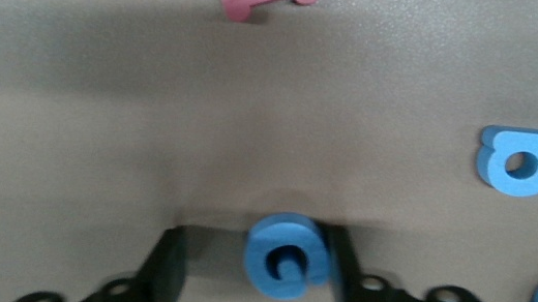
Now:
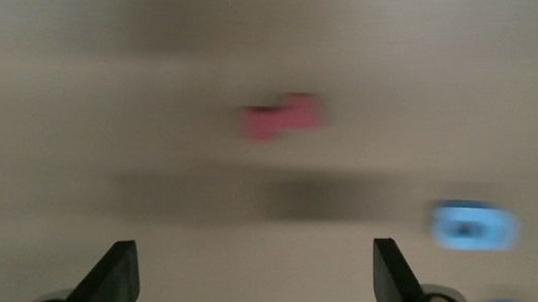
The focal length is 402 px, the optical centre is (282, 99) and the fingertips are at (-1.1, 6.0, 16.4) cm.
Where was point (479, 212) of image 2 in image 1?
[528, 139]
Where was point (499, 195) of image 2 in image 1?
out of view
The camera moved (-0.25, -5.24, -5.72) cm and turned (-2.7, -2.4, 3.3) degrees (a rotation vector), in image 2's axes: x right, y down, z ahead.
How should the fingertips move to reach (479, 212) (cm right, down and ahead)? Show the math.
Match in image 1: (528, 139)
Lens distortion: small
Without the rotation = (528, 139) rotated by (2.7, 2.4, -3.3) degrees = (552, 106)
Parallax in y = 106 - 212 = -106 px
Pixels from centre = 106 - 99 = 7 px
Depth = (focal length * move down - pixels from centre * move ahead) / parallax = (402 * (-5.24) - 7 * (-5.72)) / (-106) = (-2106.48 - (-40.04)) / (-106) = -2066.44 / (-106) = 19.5 cm
Right of the camera = (x - centre x) * depth / focal length = (479 - 282) * 19.5 / 402 = 9.6 cm
Down from the camera = (y - centre y) * depth / focal length = (212 - 99) * 19.5 / 402 = 5.5 cm
Offset = (right, down, depth) - fingertips = (9.6, 5.5, 19.5) - (-1.1, 6.0, 16.4) = (10.7, -0.5, 3.1) cm
Between the fingers? no
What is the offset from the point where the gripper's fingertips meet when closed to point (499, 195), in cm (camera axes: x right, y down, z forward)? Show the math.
Match in image 1: out of view, so can't triangulate
Estimated depth: about 19.6 cm
Right of the camera = (x - centre x) * depth / focal length = (499 - 282) * 19.6 / 402 = 10.6 cm
Down from the camera = (y - centre y) * depth / focal length = (195 - 99) * 19.6 / 402 = 4.7 cm
Offset = (right, down, depth) - fingertips = (10.6, 4.7, 19.6) - (-1.1, 6.0, 16.4) = (11.7, -1.3, 3.2) cm
Between the fingers? no
